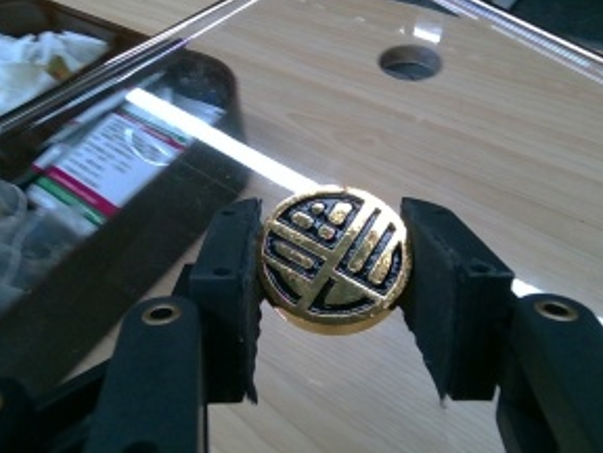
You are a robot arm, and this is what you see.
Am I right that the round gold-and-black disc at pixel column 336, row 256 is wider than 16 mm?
Yes
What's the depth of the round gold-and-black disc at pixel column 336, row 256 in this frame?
It's roughly 8.3 cm from the lens.
